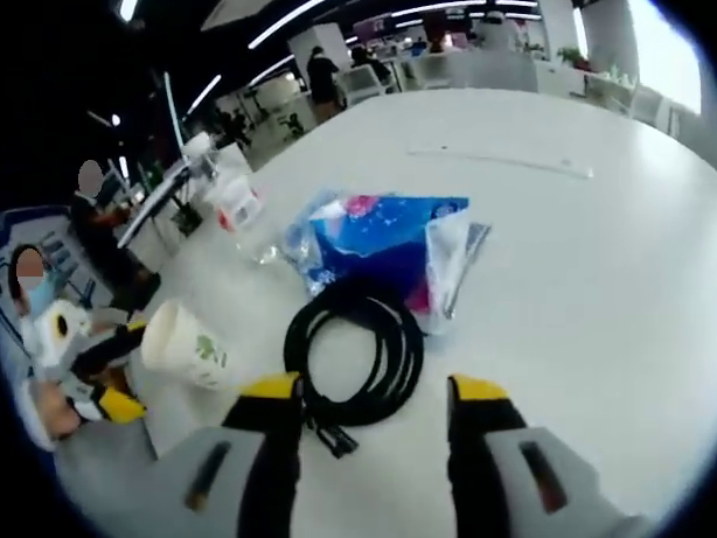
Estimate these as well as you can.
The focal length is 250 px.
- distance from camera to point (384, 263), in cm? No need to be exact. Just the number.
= 17
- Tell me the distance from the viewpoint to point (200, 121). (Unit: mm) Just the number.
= 3895
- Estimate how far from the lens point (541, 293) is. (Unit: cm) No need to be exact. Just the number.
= 15
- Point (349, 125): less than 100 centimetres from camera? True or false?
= True.
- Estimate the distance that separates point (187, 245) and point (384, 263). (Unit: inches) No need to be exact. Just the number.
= 21
